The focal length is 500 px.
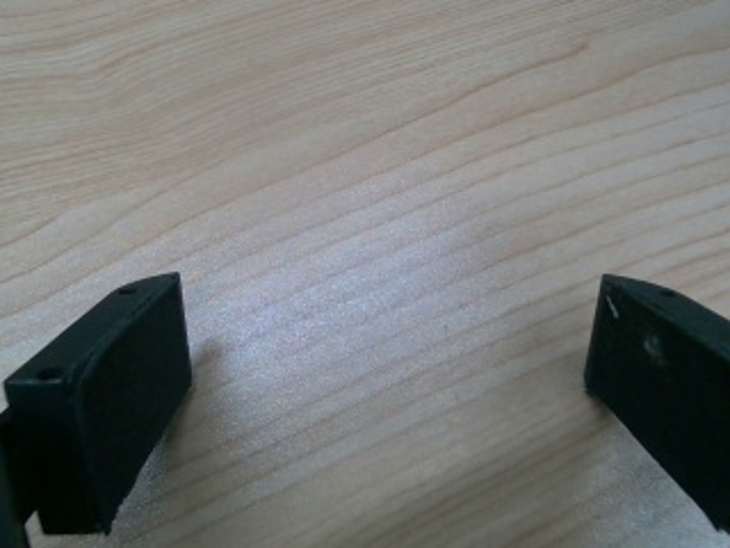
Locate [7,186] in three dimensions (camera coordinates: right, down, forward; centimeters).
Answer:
(-9.0, -2.2, 12.0)

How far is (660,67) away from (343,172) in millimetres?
102

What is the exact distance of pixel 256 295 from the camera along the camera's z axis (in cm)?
10.8

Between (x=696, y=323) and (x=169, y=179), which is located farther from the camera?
(x=169, y=179)

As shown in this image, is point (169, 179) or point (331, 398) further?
point (169, 179)

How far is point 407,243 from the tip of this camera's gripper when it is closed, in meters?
0.016

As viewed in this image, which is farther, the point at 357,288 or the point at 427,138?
the point at 427,138

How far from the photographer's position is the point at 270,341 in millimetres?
104

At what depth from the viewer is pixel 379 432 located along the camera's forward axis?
0.096 m

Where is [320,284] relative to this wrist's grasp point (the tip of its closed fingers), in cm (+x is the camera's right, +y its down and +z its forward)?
(-1.4, -0.6, -0.3)

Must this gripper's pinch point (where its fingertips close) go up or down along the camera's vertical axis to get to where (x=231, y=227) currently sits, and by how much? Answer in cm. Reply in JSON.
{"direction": "up", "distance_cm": 1.9}

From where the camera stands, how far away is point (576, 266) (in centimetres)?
11.6

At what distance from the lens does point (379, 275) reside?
112 mm

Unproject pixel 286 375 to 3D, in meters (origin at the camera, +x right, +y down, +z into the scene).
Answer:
(-0.016, 0.021, 0.100)

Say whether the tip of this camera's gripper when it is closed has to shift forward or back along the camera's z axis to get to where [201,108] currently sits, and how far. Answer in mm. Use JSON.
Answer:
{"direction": "forward", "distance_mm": 21}

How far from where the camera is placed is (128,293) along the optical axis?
0.079 m

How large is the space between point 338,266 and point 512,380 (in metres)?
0.044

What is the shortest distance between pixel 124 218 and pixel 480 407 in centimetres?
9.2

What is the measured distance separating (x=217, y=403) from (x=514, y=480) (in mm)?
58

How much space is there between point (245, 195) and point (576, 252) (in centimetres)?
8.0

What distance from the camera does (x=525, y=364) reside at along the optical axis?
0.340 feet

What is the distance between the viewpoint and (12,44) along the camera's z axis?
0.145m

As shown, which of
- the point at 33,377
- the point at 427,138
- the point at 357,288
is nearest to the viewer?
the point at 33,377

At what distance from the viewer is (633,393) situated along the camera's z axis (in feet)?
0.266

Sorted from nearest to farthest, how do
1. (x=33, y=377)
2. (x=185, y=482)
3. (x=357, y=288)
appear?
(x=33, y=377) < (x=185, y=482) < (x=357, y=288)

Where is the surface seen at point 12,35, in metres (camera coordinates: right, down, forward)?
(-0.109, -0.074, 0.146)
